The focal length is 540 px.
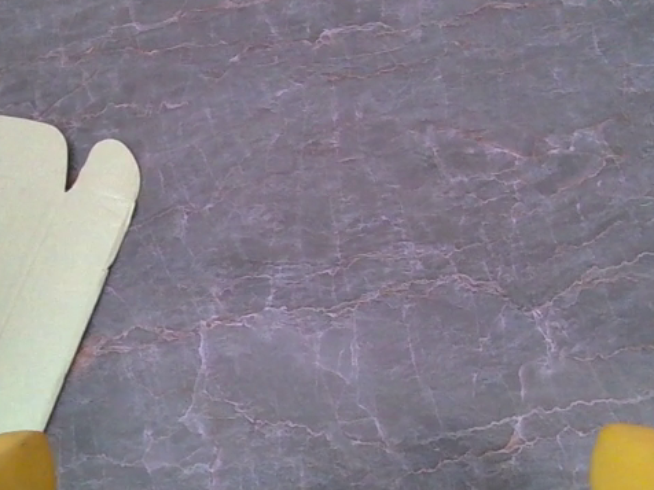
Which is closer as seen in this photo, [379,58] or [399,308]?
[399,308]

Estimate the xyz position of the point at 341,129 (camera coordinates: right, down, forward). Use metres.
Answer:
(0.007, -0.058, 0.270)

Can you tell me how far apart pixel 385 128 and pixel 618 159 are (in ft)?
0.35

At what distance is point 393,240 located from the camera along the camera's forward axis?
9.61 inches

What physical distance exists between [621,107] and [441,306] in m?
0.12

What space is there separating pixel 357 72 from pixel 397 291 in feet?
0.39

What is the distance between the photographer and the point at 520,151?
9.76 inches

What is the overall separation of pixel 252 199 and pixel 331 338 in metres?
0.08

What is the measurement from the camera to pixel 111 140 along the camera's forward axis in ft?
0.97

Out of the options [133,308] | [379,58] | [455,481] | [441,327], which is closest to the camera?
[455,481]

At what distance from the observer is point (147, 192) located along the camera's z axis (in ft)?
0.91

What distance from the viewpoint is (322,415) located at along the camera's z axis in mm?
223

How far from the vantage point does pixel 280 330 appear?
0.784 ft

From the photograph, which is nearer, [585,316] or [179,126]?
[585,316]

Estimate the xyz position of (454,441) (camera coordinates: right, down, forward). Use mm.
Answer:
(50, 77, 210)

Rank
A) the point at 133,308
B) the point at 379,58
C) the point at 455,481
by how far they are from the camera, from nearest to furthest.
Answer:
the point at 455,481 < the point at 133,308 < the point at 379,58

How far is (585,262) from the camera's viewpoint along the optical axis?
225 mm

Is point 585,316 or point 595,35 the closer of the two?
point 585,316

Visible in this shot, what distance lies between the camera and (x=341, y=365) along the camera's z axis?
0.23 m

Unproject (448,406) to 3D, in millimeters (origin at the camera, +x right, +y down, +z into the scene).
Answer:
(49, 65, 215)

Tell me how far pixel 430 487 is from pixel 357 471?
29 mm

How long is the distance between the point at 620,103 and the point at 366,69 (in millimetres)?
122

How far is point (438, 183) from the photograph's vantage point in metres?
0.25
